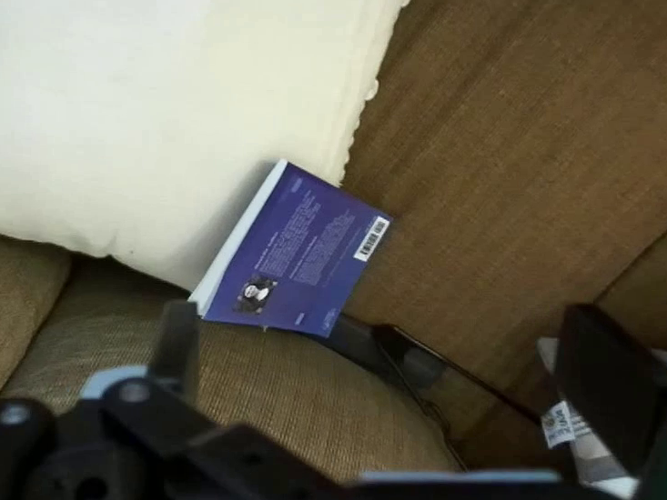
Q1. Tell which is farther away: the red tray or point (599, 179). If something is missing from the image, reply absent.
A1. absent

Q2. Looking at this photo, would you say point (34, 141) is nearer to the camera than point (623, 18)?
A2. Yep

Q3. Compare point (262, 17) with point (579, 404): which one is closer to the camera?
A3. Point (579, 404)

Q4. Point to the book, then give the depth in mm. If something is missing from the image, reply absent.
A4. (295, 257), 632 millimetres

